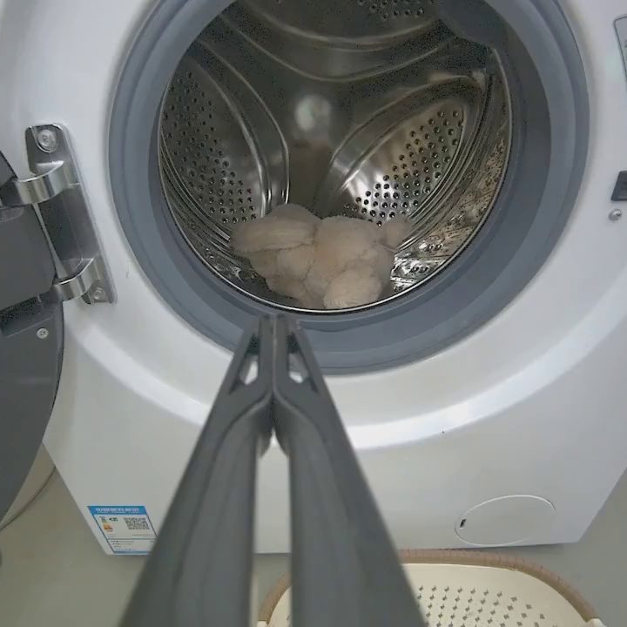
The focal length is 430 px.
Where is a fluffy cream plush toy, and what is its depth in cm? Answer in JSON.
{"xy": [322, 259], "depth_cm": 54.5}
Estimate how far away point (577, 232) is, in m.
0.32
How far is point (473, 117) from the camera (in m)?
0.64
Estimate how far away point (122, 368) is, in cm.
38.5
